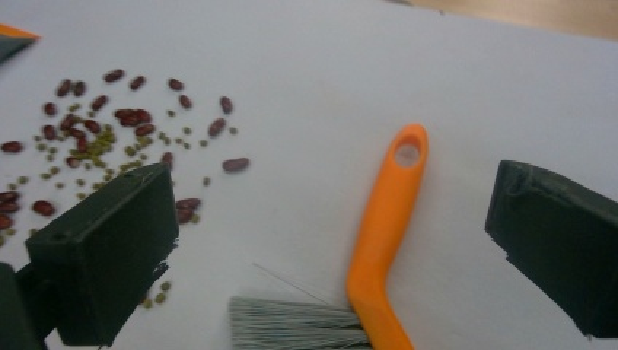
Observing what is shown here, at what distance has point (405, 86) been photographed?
0.779ft

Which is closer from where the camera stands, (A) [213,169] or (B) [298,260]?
(B) [298,260]

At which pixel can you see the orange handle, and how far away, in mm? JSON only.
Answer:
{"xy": [386, 219], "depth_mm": 167}

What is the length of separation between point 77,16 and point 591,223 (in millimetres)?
436

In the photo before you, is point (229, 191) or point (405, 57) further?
point (405, 57)

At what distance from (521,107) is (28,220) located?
0.34 m

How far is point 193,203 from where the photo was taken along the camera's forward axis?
195mm

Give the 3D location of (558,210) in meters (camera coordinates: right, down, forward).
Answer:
(0.053, 0.008, 0.067)

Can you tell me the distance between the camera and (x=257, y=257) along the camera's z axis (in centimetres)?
17.8

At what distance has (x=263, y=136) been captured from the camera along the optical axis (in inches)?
8.79

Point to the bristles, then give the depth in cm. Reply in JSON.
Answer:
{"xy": [299, 324], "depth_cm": 15.4}

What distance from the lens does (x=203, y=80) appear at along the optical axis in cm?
25.9

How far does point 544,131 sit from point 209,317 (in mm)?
233

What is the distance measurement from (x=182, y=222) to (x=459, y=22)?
27.5cm

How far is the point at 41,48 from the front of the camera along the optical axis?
30.3cm

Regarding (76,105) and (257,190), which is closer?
(257,190)

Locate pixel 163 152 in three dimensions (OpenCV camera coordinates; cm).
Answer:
(-10.2, -1.6, 22.3)

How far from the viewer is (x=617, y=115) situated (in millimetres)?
208

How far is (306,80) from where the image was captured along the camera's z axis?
9.82 inches
